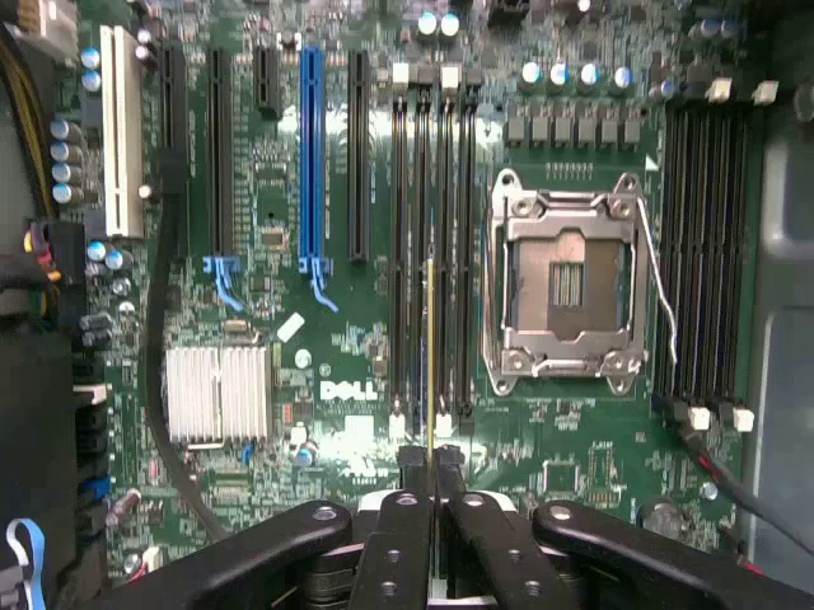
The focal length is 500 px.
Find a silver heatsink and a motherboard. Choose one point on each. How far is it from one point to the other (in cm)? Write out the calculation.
Silver heatsink: pixel (219, 400), depth ≈ 22.8 cm
Motherboard: pixel (467, 228), depth ≈ 23.6 cm
Gap across the image ≈ 14.0 cm
Depth gap = 23.6 - 22.8 = 0.8 cm
Distance = √(gap across the image² + depth gap²) = √(14.0² + 0.8²) = 14.0 cm
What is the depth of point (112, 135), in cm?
21.8
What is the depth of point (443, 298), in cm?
23.5
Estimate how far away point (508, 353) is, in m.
0.23
